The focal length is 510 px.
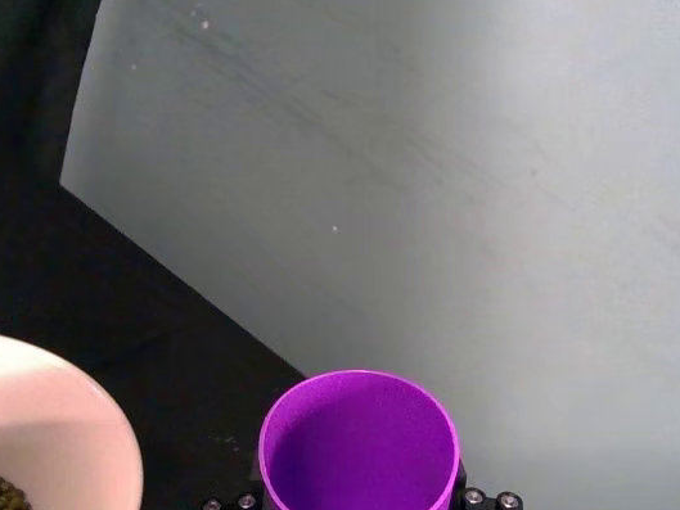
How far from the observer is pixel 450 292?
27.40 inches

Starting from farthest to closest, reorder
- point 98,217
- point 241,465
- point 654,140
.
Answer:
point 654,140, point 98,217, point 241,465

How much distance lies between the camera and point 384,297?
725 millimetres

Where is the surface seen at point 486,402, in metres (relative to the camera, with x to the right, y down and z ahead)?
(0.206, 0.208, 0.710)

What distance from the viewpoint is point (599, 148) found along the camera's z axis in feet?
2.008

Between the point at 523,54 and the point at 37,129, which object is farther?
the point at 37,129

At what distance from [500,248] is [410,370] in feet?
0.713

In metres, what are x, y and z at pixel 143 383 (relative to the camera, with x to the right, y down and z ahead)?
(-0.137, 0.089, 0.342)

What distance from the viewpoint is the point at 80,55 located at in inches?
27.59

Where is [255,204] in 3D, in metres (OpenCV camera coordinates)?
(-0.128, -0.075, 0.761)

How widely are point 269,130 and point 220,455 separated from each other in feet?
1.683

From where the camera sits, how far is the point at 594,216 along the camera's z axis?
62.6cm

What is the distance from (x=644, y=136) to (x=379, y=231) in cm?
33.2

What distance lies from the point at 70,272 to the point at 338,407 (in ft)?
1.060

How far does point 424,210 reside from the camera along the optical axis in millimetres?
686

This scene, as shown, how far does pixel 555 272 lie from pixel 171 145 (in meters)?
0.587

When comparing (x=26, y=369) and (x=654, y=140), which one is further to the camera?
(x=654, y=140)

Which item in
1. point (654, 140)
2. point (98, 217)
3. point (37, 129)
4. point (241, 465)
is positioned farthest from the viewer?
point (37, 129)

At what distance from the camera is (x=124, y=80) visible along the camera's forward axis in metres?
0.792

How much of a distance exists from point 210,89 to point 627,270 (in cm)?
61.6

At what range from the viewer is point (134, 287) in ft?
1.389

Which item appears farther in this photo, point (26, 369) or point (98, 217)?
point (98, 217)

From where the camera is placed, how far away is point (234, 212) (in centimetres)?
77.4
